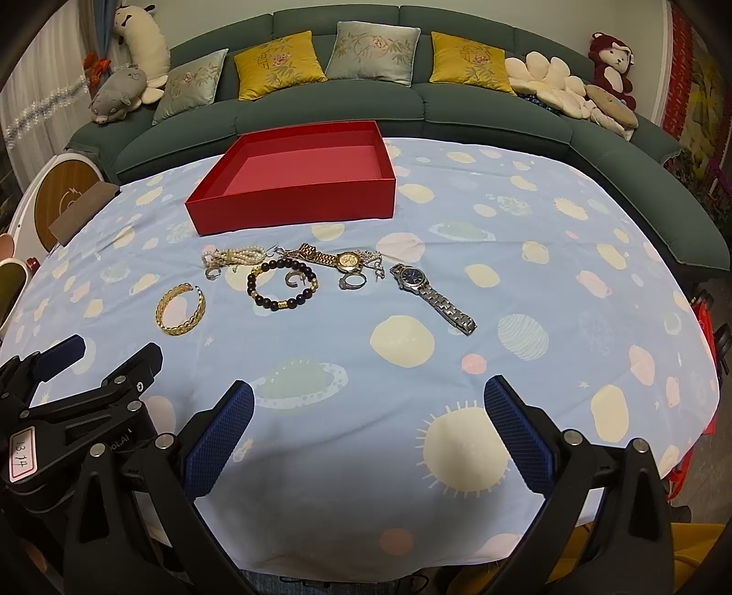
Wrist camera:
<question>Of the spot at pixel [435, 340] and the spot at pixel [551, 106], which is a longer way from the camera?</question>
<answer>the spot at pixel [551, 106]</answer>
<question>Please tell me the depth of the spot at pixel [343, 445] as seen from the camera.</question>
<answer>0.159 metres</answer>
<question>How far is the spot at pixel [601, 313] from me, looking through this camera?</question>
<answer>0.215 metres</answer>
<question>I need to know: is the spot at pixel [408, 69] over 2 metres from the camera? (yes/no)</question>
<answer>no</answer>
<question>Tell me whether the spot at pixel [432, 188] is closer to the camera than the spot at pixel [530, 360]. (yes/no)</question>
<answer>no</answer>
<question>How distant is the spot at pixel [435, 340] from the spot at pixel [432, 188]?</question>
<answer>0.232 metres</answer>
